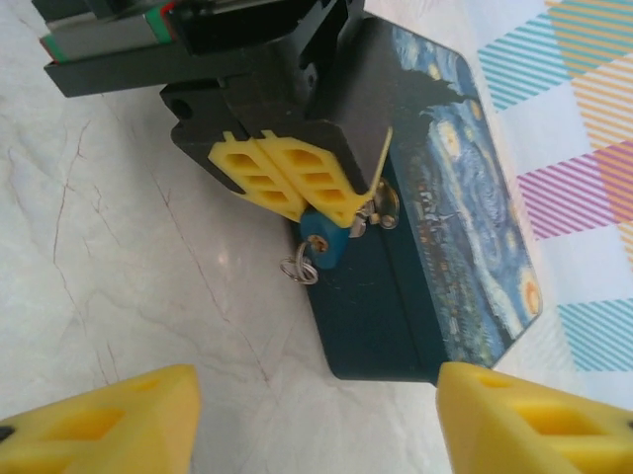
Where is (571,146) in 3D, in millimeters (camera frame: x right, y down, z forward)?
(306, -108, 454)

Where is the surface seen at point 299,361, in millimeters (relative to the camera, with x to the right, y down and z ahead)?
(-7, 65, 204)

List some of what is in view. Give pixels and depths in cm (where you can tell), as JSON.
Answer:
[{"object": "little wire ring", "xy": [296, 269]}, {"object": "padlock", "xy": [322, 247], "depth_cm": 14.2}]

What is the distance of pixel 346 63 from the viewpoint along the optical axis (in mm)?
101

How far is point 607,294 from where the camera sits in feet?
1.492

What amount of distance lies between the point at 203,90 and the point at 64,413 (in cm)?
7.3

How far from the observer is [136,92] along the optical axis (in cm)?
17.8

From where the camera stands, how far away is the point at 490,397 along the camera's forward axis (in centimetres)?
7.2

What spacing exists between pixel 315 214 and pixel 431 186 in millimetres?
72

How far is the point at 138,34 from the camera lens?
0.082 m

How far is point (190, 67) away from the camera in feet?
0.273

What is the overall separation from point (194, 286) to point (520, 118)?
47.5cm

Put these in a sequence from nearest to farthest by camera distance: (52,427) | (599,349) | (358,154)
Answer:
1. (52,427)
2. (358,154)
3. (599,349)

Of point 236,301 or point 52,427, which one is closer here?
point 52,427

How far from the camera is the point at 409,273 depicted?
16.6cm

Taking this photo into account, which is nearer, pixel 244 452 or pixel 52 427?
pixel 52 427

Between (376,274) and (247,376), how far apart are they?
0.077m

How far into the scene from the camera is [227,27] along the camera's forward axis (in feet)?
0.262
